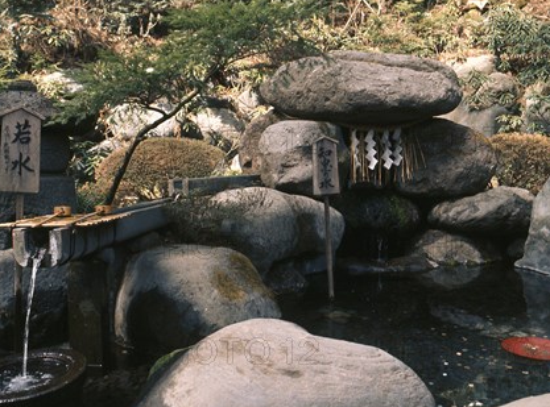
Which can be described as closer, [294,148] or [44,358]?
[44,358]

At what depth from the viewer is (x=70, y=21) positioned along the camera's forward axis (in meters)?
14.1

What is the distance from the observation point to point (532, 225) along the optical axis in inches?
345

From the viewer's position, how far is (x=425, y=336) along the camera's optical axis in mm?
5844

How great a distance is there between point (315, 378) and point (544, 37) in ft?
36.3

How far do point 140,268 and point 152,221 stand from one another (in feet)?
2.87

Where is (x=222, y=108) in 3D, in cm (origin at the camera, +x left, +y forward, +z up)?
(131, 1337, 236)

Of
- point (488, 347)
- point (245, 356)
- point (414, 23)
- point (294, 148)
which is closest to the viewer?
point (245, 356)

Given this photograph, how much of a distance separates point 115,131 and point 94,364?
26.8 ft

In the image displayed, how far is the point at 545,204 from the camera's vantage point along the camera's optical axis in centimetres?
851

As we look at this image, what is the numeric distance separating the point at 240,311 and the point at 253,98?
31.6ft

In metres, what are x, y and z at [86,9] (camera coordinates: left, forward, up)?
(5.22, 14.86, 5.37)

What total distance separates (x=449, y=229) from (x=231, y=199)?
4410mm

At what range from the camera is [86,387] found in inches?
182

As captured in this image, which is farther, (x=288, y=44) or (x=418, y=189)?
(x=418, y=189)

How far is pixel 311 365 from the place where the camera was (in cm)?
361

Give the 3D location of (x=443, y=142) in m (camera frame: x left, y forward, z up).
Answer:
(-3.04, 9.75, 1.09)

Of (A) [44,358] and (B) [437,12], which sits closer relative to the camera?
(A) [44,358]

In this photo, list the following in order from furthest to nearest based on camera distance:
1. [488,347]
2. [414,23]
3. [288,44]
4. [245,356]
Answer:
[414,23] → [288,44] → [488,347] → [245,356]

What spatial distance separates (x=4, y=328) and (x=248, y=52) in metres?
4.06

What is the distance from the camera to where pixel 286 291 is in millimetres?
7794

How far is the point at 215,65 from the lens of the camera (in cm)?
630

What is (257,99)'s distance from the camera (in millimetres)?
14071
